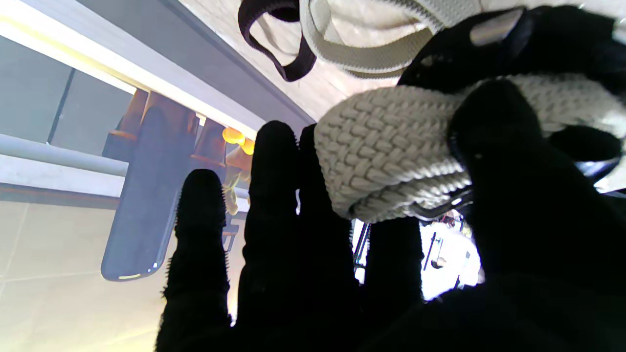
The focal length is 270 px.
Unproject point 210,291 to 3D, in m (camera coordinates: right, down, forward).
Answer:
(-0.037, 0.042, 0.097)

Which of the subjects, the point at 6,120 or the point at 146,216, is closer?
the point at 6,120

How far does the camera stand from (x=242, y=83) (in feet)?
1.660

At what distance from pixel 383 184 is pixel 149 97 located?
1.273ft

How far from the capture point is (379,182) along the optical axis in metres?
0.078

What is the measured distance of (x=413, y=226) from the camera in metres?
0.117

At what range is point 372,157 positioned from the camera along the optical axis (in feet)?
0.256

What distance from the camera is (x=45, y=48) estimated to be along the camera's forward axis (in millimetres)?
263

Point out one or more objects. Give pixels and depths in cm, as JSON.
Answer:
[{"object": "cream belt", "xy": [391, 147], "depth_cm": 7.7}]

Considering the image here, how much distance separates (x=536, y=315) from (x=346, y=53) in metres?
0.306

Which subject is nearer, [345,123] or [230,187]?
[345,123]

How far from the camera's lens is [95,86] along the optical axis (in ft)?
0.999

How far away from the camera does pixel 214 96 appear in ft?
1.490

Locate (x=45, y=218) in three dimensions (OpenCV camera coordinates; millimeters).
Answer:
(-283, 45, 279)

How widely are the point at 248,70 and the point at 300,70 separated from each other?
0.462 ft

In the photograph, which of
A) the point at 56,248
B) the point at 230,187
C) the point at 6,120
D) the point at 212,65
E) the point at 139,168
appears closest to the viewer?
the point at 6,120

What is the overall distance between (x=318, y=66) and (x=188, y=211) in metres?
0.381

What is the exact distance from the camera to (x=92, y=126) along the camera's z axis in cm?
30.7
